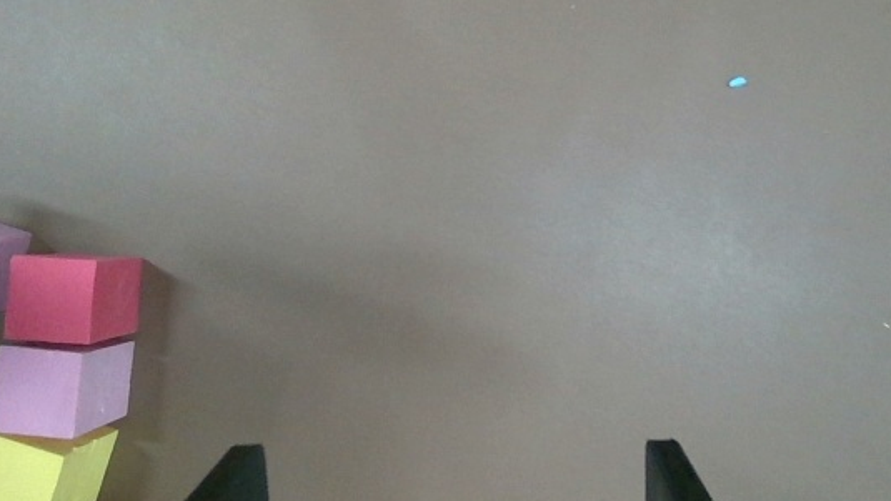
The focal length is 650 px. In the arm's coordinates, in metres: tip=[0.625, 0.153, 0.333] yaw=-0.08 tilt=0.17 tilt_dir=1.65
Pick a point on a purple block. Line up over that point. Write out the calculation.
Purple block: at (60, 391)
Going straight down, the gripper lands at: (494, 313)
Gap right in the image ≈ -0.295 m
Gap up in the image ≈ -0.045 m
Image right, in the arm's axes = (cos(yaw), sin(yaw)) = (cos(-0.08), sin(-0.08)) = (0.997, -0.080)
Image up, in the arm's axes = (-sin(yaw), cos(yaw)) = (0.080, 0.997)
Move = gap right · image right + gap up · image up = -0.295 · (0.997, -0.080) + (-0.045) · (0.080, 0.997) = (-0.298, -0.021) m
Goal = tip + move = (0.625, 0.153) + (-0.298, -0.021) = (0.327, 0.132) m
Distance to move = √((-0.298)² + (-0.021)²) = 0.299 m
Lined up before the move (within 0.02 m)? 0.299 ≥ 0.02, so no
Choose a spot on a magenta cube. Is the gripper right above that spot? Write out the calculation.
Magenta cube: at (80, 300)
Going straight down, the gripper lands at: (494, 313)
Gap right in the image ≈ -0.283 m
Gap up in the image ≈ 0.017 m
Image right, in the arm's axes = (cos(yaw), sin(yaw)) = (cos(-0.08), sin(-0.08)) = (0.997, -0.080)
Image up, in the arm's axes = (-sin(yaw), cos(yaw)) = (0.080, 0.997)
Move = gap right · image right + gap up · image up = -0.283 · (0.997, -0.080) + 0.017 · (0.080, 0.997) = (-0.281, 0.040) m
Goal = tip + move = (0.625, 0.153) + (-0.281, 0.040) = (0.344, 0.193) m
Distance to move = √((-0.281)² + 0.040²) = 0.284 m
Lined up (within 0.02 m)? 0.284 ≥ 0.02, so no
